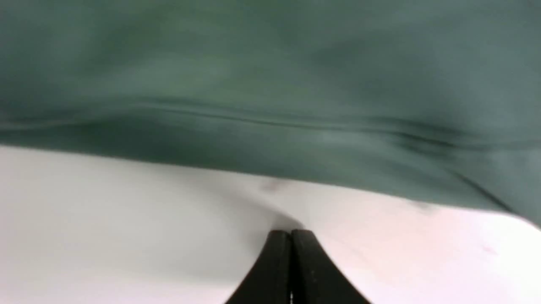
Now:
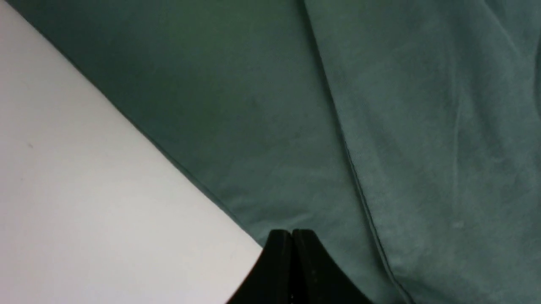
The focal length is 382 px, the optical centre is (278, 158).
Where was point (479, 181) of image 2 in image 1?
out of view
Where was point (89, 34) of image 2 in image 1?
out of view
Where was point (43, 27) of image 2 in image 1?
out of view
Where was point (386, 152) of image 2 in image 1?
out of view
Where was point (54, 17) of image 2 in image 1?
out of view
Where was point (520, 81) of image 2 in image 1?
out of view
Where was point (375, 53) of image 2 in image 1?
out of view
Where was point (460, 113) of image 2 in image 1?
out of view
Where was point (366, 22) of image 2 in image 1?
out of view
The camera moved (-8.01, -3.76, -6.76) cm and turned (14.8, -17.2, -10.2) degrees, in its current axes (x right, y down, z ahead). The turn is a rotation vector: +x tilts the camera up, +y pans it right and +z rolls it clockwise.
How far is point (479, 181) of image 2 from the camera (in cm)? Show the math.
Match in image 1: out of view, so can't triangulate
Depth by eye ≈ 17.4 cm
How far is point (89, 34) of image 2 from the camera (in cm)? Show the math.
Match in image 1: out of view, so can't triangulate
Depth by eye ≈ 23.0 cm
